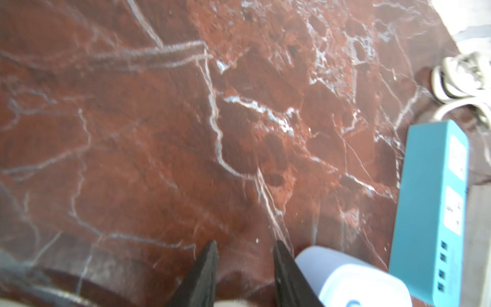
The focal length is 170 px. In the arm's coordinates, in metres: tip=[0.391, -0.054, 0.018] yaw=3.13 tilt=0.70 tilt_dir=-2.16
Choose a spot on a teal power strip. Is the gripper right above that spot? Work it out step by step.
Teal power strip: pixel (427, 251)
Spot straight below the gripper: (235, 244)
Offset right in the picture ≈ 0.164 m
Offset up in the picture ≈ -0.022 m
Picture right, in the arm's axes = (cos(yaw), sin(yaw)) = (cos(3.13), sin(3.13)) = (-1.000, 0.012)
Picture up, in the arm's axes = (-sin(yaw), cos(yaw)) = (-0.012, -1.000)
Move = offset right · picture right + offset up · picture up = 0.164 · (-1.000, 0.012) + (-0.022) · (-0.012, -1.000) = (-0.164, 0.024) m
New position = tip + move = (0.391, -0.054) + (-0.164, 0.024) = (0.227, -0.030) m
Length of the move = √((-0.164)² + 0.024²) = 0.166 m
Lined up (within 0.02 m)? 0.166 ≥ 0.02, so no
